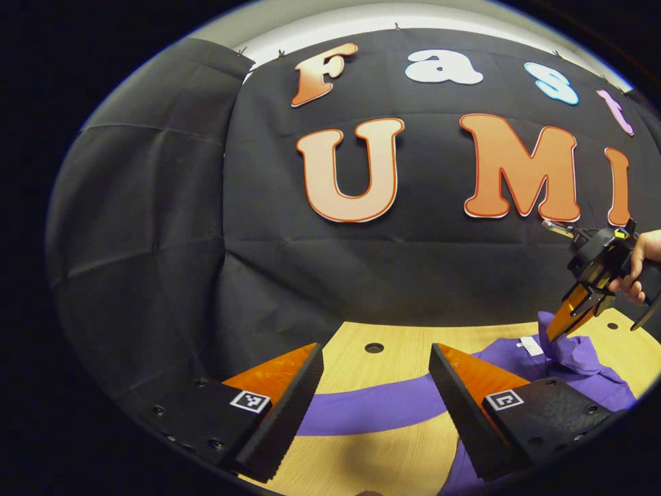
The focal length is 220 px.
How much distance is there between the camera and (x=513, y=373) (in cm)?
31.5

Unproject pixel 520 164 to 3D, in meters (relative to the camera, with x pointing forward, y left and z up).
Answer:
(0.375, -0.481, 0.260)

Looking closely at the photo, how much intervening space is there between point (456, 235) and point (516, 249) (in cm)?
19.5

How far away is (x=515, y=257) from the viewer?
1.519 ft

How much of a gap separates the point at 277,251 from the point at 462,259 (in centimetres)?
58.7

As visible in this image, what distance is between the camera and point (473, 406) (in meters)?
0.054

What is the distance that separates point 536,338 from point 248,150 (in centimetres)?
120.3

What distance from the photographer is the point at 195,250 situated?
64.5cm

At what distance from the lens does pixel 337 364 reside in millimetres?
514

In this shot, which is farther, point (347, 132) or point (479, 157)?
point (347, 132)

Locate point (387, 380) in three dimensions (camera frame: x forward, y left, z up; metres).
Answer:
(0.428, -0.120, -0.363)

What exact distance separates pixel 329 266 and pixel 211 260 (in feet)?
1.410

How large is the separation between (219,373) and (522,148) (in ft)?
4.364

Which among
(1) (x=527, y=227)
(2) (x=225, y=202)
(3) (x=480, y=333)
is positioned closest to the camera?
(1) (x=527, y=227)

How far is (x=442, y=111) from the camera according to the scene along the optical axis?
433mm

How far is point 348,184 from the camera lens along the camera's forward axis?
0.602 metres

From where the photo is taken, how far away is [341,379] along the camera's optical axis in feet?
1.472

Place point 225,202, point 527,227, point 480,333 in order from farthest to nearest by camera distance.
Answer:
point 225,202 → point 480,333 → point 527,227

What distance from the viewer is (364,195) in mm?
589

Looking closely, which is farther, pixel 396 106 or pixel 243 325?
pixel 243 325

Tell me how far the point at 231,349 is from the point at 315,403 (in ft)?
1.771

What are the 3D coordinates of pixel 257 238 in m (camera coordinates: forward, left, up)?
(0.746, 0.257, 0.040)
